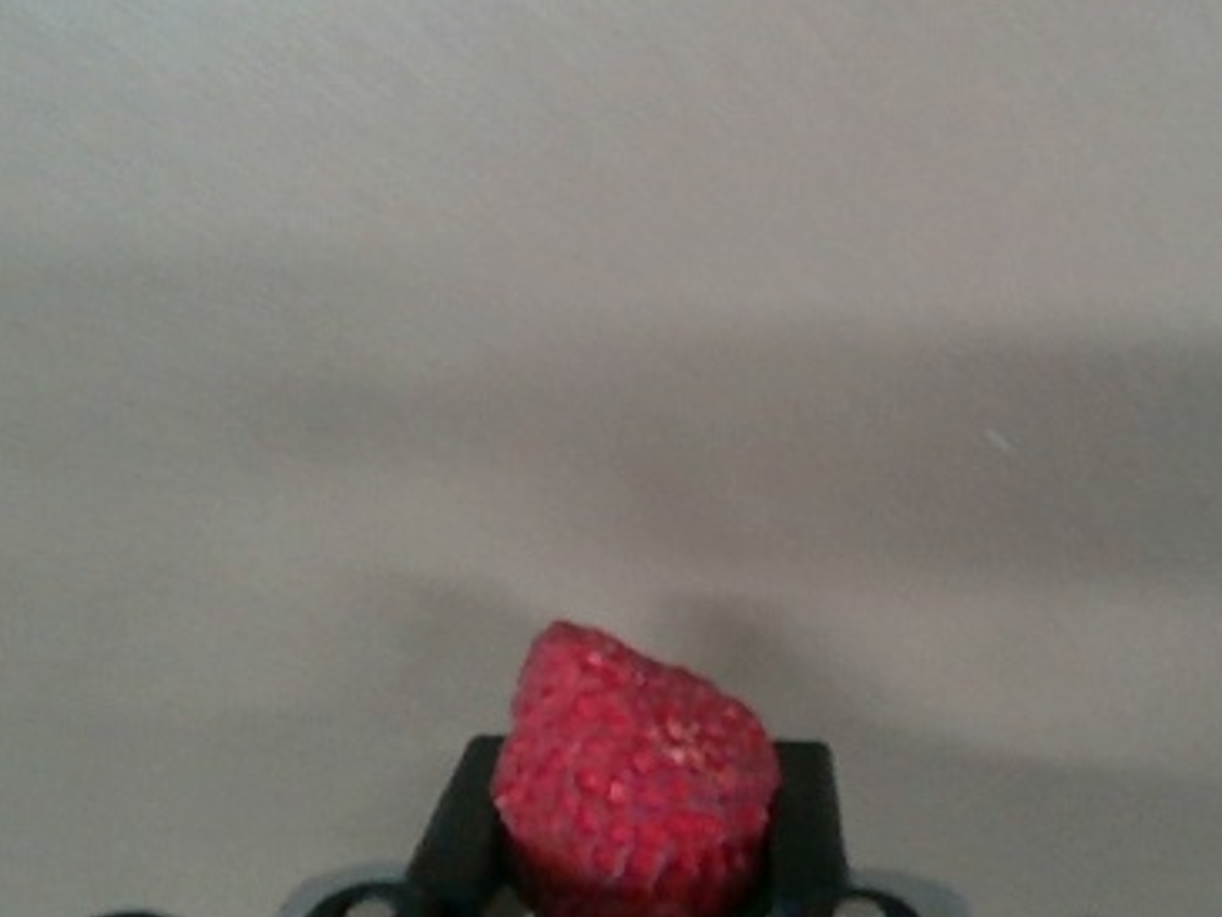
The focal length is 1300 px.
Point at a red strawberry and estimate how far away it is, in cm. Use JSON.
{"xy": [639, 774], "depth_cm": 13.1}
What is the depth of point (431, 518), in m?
0.168
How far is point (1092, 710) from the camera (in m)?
0.168
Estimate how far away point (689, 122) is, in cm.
15.8
